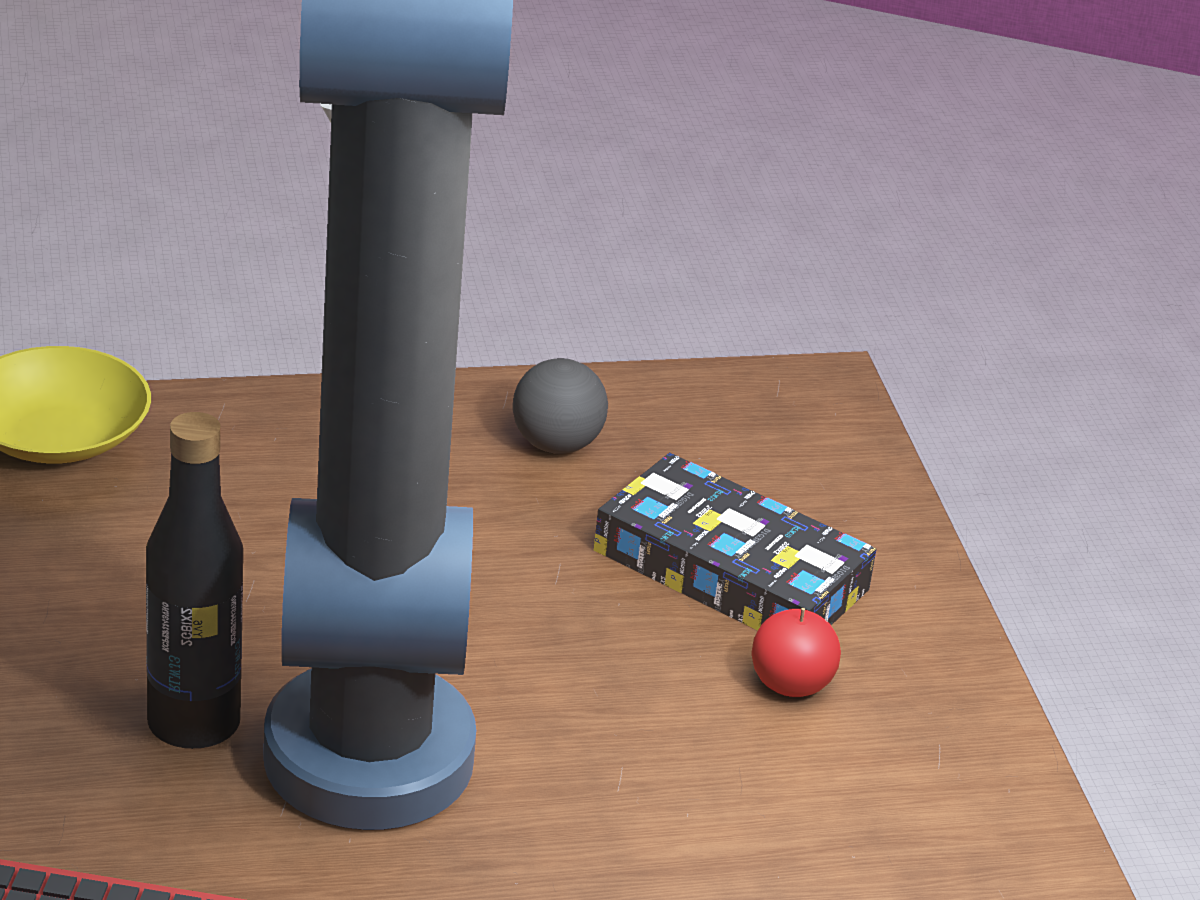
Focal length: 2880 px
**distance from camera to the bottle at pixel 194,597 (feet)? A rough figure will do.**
6 feet

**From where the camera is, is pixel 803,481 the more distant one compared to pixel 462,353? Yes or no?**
No

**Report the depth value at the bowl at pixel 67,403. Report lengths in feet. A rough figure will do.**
7 feet

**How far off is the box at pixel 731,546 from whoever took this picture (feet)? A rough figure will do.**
7 feet

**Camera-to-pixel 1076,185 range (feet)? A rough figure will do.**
13 feet

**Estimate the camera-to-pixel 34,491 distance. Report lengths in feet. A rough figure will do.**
7 feet

